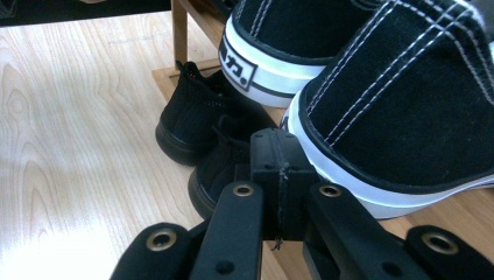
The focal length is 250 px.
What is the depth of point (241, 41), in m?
0.149
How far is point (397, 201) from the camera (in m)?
0.115
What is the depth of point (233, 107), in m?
0.259
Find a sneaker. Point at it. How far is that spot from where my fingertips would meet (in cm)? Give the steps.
Where the fingertips would meet: pixel (266, 154), depth ≈ 11.2 cm
Sneaker: pixel (204, 99), depth ≈ 25.3 cm
Ahead = object depth - fingertip depth = 25.3 - 11.2 = 14.1 cm
Right of the fingertips ≈ -5.1 cm
Down from the fingertips ≈ -4.6 cm
Straight-line distance = √(ahead² + right² + down²) = √(14.1² + (-5.1)² + (-4.6)²) = 15.7 cm
